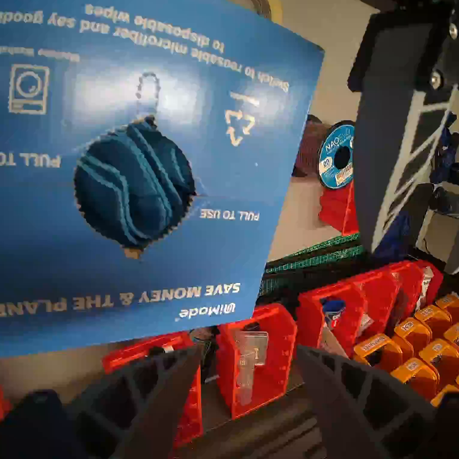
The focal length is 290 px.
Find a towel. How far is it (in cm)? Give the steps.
Pixel: (133, 185)
Edges: (84, 217), (184, 154)
Span in pixels = √((184 - 84)² + (217 - 154)²) = 118 px
True span ≈ 5.5 cm
Distance from the camera = focal length · true span / span in pixels = 290 · 5.5 / 118 = 13.5 cm
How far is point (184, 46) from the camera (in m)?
0.113
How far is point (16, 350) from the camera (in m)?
0.133
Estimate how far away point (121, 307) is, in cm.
15.7
